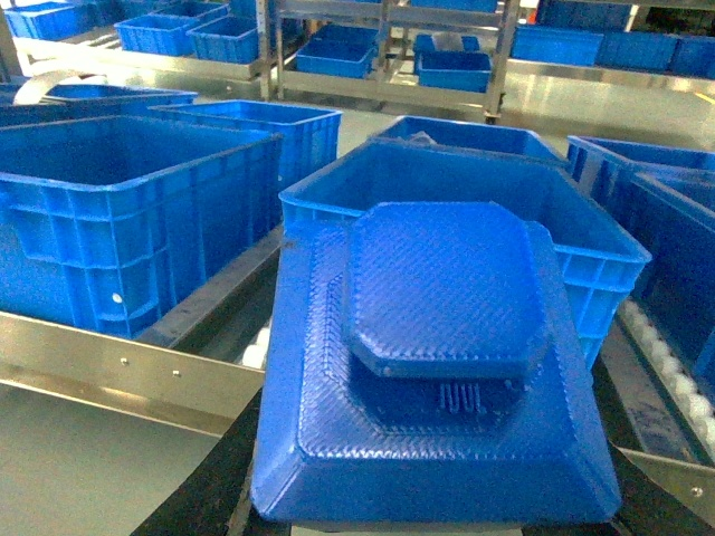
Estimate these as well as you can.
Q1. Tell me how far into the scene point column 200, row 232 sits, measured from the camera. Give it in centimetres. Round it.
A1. 53

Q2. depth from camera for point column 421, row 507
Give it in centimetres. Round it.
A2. 6

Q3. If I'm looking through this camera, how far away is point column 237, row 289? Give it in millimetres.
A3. 547

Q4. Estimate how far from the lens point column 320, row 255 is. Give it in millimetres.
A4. 71

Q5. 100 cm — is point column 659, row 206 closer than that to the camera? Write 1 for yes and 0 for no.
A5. 1

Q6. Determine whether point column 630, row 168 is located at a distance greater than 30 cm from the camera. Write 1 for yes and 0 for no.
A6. 1

